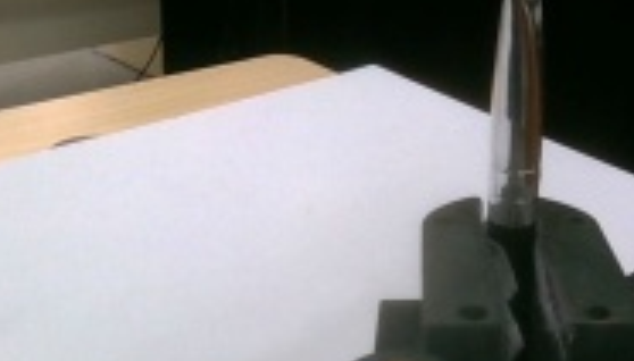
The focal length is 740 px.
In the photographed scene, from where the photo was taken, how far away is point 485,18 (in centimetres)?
111.9

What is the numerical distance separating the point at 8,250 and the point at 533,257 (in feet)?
1.033

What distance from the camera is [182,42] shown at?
4.728ft

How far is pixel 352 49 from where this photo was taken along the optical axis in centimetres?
138.8

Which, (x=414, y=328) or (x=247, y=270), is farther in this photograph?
(x=247, y=270)

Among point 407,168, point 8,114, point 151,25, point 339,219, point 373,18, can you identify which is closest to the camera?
point 339,219

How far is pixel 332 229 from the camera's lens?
1.312 feet

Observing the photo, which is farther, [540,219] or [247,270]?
[247,270]

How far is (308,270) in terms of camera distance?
0.364 m

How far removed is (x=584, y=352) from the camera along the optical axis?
0.234 ft

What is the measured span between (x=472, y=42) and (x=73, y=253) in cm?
90.3

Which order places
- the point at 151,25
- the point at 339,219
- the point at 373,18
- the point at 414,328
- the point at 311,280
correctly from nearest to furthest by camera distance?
the point at 414,328 → the point at 311,280 → the point at 339,219 → the point at 373,18 → the point at 151,25

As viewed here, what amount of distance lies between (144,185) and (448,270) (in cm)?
35.2

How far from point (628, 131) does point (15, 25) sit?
1254mm

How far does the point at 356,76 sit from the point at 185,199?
237 mm

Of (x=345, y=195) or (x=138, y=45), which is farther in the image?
(x=138, y=45)

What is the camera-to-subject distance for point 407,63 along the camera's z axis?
4.203 feet

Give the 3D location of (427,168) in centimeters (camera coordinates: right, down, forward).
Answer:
(7.2, -0.8, 47.3)

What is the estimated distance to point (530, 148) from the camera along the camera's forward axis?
91 millimetres

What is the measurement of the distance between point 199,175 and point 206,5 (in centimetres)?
104.8

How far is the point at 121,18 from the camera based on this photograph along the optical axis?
1818 mm

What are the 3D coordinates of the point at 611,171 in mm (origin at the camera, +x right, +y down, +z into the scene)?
(206, -7, 494)

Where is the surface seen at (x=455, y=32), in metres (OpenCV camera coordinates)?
(0.223, -0.237, 1.176)
